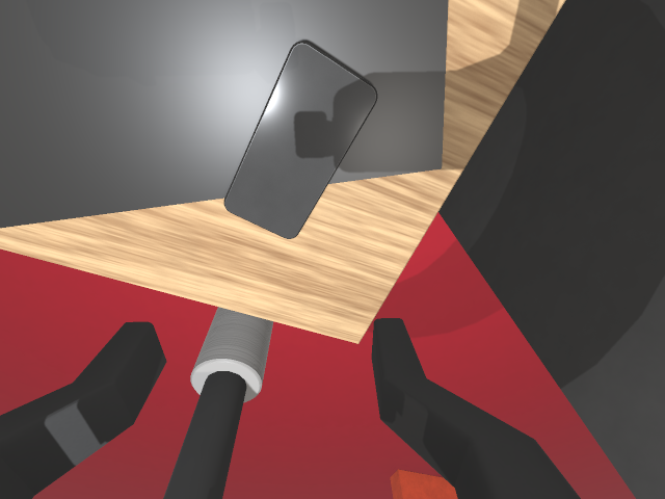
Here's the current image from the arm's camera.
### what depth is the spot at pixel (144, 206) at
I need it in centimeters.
32.1 centimeters

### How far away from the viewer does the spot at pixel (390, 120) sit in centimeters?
28.6 centimeters

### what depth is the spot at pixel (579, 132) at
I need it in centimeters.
65.5 centimeters

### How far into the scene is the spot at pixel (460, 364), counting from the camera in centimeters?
182.8 centimeters

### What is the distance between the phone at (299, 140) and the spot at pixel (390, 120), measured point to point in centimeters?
7.9 centimeters

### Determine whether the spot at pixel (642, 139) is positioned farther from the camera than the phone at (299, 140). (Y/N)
Y

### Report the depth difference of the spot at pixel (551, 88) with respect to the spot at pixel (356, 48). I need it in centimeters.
51.2 centimeters

